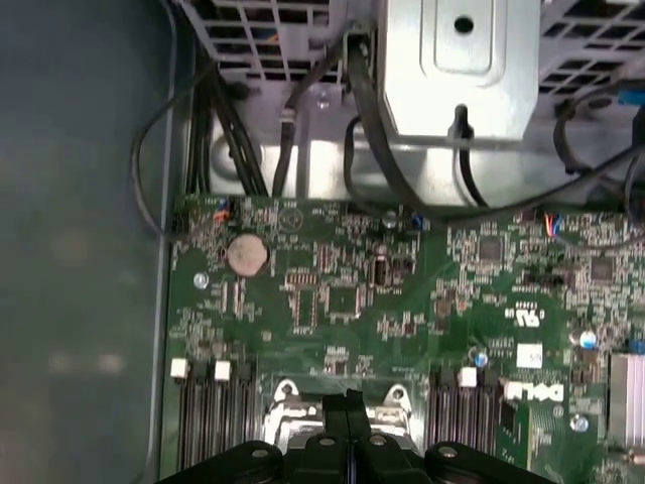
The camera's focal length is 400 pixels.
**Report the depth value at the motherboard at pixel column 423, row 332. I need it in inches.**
The motherboard at pixel column 423, row 332 is at a depth of 8.0 inches.

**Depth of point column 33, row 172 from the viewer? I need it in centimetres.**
In camera coordinates, point column 33, row 172 has a depth of 11.2 centimetres.

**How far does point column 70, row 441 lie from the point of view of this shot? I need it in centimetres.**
Point column 70, row 441 appears at a camera distance of 13.2 centimetres.

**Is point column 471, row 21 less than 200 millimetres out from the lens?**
yes

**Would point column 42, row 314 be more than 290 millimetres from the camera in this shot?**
no

